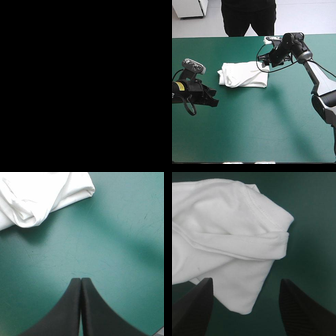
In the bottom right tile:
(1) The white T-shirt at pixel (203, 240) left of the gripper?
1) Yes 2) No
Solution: 1
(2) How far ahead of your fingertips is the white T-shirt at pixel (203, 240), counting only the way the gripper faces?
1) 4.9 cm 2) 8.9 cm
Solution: 2
